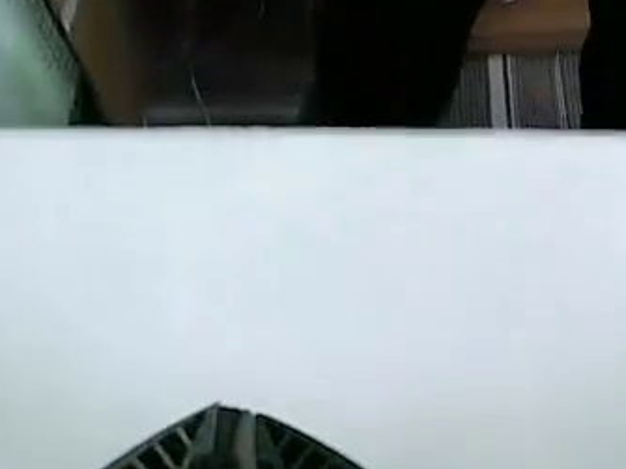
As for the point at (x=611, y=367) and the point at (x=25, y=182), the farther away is the point at (x=25, y=182).
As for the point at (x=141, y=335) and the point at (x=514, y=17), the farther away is the point at (x=514, y=17).
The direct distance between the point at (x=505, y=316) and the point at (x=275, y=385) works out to 9.0 cm.
